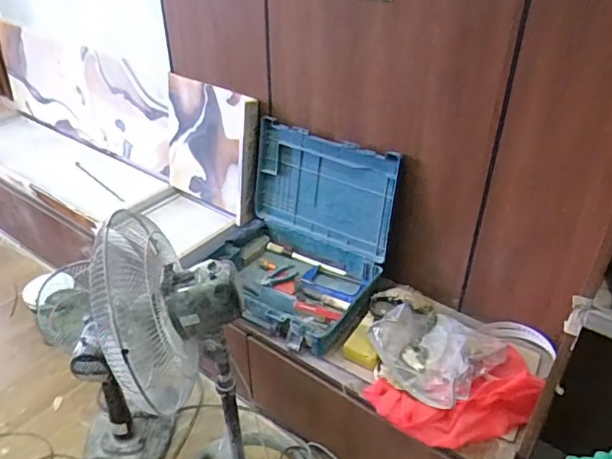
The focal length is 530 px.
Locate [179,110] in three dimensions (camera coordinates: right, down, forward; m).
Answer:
(-0.463, -0.435, 1.956)

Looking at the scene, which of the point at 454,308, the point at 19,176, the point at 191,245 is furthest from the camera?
the point at 19,176

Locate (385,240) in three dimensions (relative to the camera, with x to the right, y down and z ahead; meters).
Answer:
(0.241, 0.032, 1.617)

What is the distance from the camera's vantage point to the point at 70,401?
1936 mm

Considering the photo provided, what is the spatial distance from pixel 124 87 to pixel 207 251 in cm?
85.3

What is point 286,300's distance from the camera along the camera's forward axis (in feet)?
5.174

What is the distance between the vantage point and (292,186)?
5.754 feet

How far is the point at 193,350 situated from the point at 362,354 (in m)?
0.468

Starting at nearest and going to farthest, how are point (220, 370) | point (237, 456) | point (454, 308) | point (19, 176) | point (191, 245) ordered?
point (220, 370) < point (237, 456) < point (454, 308) < point (191, 245) < point (19, 176)

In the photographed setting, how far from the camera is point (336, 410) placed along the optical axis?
59.28 inches

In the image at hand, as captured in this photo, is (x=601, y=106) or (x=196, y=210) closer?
(x=601, y=106)

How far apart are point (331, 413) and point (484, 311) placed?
54.2 centimetres

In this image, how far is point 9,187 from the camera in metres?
2.287

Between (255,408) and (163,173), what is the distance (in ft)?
3.428

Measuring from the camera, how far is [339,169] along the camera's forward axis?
5.306ft

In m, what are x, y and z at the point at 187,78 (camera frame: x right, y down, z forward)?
(-0.414, -0.529, 1.868)

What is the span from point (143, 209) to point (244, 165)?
447 millimetres

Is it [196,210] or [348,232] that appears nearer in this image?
[348,232]

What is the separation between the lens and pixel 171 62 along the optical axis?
1881 mm

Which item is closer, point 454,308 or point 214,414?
point 454,308

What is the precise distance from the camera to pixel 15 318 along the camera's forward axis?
2.223 meters

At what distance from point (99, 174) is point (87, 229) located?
532mm

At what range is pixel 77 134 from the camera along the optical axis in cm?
250.0
